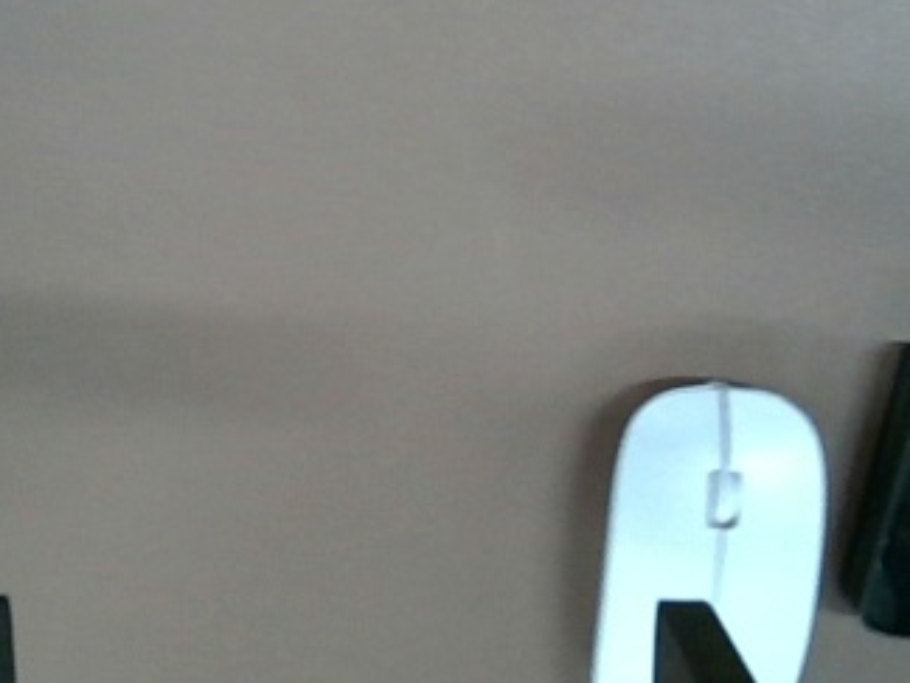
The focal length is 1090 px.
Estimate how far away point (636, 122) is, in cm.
28.3
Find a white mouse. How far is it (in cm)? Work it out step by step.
Pixel: (720, 462)
Endpoints: (604, 555), (819, 579)
Apparent span = √((819 − 604)² + (579 − 555)²) = 216 px
Physical span ≈ 5.8 cm
Depth = focal length × physical span / apparent span = 1090 × 5.8 / 216 = 29.3 cm
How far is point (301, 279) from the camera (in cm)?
29.2
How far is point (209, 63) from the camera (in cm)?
27.8
